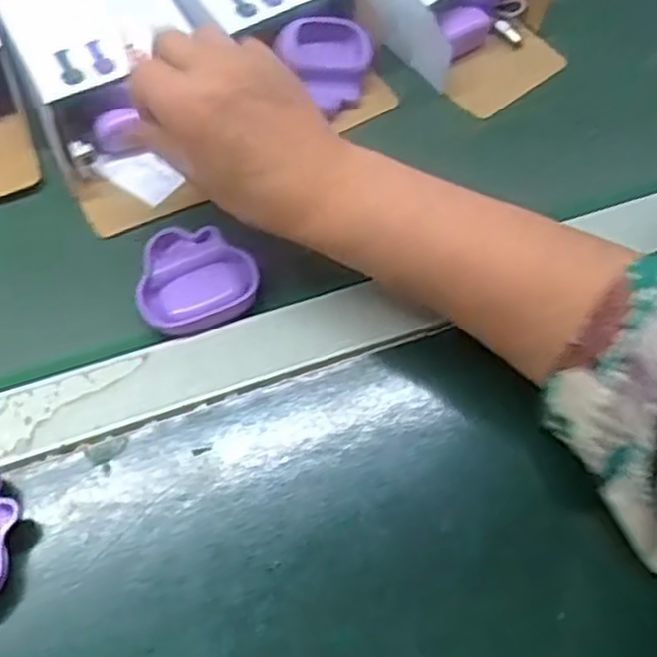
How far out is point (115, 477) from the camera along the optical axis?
38.1cm

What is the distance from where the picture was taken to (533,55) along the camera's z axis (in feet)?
1.685

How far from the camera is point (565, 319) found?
0.344 metres

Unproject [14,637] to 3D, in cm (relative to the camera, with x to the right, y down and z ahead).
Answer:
(-13.6, 13.3, 34.9)

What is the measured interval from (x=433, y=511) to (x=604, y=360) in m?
0.110

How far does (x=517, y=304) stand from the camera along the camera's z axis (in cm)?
35.4

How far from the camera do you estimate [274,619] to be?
35.6 cm

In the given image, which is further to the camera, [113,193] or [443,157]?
[443,157]

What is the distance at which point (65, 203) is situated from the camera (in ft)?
1.488

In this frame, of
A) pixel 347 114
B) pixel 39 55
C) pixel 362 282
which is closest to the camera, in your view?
pixel 362 282

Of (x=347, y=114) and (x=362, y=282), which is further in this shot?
(x=347, y=114)

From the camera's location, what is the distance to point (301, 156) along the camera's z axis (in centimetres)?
36.8

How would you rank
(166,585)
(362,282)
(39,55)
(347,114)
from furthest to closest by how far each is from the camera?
(347,114) > (39,55) > (362,282) > (166,585)

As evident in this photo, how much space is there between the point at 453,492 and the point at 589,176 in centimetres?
24.4

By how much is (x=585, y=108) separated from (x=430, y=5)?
0.128 metres

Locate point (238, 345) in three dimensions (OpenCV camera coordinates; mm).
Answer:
(-47, 9, 406)

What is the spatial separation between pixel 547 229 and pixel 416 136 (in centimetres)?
18.9

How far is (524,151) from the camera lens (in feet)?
1.673

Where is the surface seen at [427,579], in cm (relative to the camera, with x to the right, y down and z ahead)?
(4.7, 11.7, 36.6)

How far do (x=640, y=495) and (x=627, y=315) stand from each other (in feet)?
0.271

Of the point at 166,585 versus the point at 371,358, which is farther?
the point at 371,358

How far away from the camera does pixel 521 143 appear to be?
50.9cm

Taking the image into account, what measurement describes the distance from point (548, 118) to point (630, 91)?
0.060 m
